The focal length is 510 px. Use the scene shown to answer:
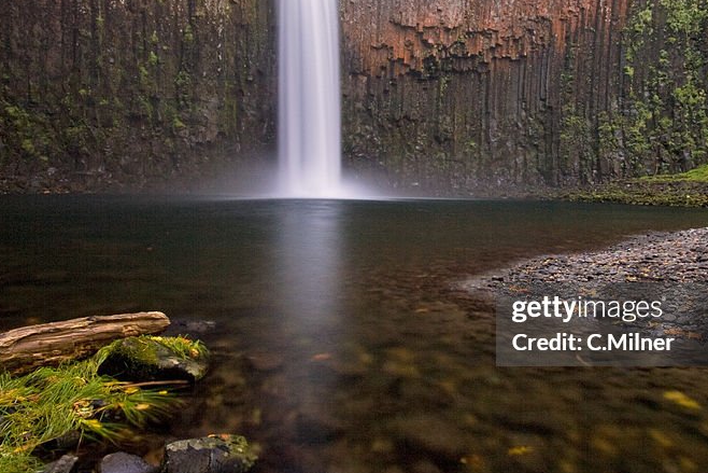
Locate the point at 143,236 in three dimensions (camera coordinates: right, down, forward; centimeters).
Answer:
(-426, -3, 1065)

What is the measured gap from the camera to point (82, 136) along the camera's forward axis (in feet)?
81.0

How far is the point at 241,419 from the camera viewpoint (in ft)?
9.76

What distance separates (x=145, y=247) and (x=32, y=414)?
22.3 ft

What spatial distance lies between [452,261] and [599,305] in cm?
305

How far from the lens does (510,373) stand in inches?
141

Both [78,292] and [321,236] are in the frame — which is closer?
[78,292]

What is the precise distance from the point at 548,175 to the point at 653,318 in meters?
26.2

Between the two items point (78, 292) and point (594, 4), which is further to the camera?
point (594, 4)

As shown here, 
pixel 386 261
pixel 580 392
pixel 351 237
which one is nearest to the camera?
pixel 580 392

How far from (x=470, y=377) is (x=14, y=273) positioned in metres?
6.11

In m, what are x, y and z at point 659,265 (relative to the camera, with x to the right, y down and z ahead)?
(3.96, 0.37, 6.32)

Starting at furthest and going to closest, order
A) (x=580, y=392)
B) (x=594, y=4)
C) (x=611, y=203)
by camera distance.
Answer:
(x=594, y=4) > (x=611, y=203) > (x=580, y=392)

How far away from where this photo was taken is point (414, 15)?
31079 millimetres

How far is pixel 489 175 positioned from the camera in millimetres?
30328

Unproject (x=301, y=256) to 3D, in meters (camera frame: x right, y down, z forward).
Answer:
(-0.86, 0.32, 8.68)

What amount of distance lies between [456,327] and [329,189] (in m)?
27.6

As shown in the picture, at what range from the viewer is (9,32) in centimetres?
2287

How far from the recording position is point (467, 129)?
31048 millimetres

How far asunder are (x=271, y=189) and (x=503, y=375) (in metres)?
28.1

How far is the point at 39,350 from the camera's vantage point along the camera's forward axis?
3521 millimetres

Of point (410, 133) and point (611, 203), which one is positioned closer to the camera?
point (611, 203)

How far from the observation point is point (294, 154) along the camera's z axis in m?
31.5
